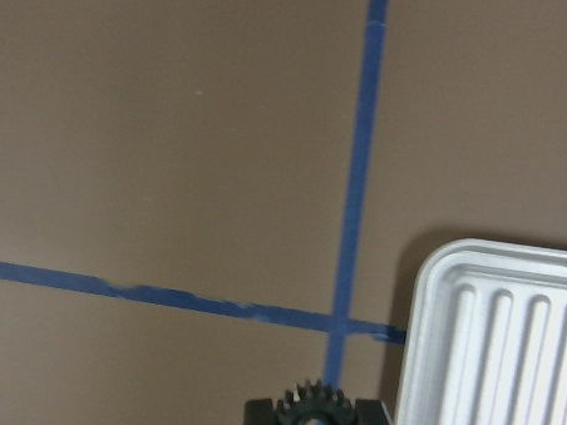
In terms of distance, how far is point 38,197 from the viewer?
32.2cm

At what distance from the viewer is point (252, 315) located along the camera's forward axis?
322 millimetres

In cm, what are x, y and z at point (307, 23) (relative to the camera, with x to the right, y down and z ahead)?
(1.3, -9.9, 30.7)

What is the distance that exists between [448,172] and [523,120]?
4.6 centimetres

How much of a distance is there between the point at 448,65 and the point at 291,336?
6.58 inches

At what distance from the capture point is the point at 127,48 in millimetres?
313

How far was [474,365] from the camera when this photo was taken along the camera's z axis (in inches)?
12.54

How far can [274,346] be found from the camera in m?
0.32

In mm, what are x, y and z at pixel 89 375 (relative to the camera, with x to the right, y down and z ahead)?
(-111, 94, 329)

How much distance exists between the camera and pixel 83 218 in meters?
0.32

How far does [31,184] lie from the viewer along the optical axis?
321 mm

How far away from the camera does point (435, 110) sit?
12.16 inches

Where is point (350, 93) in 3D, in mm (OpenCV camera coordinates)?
(35, -63, 310)

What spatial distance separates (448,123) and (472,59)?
34mm

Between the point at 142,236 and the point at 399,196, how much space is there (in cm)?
14.2

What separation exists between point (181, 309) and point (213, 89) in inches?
4.80

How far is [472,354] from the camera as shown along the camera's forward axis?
318 millimetres

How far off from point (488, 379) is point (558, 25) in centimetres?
18.9
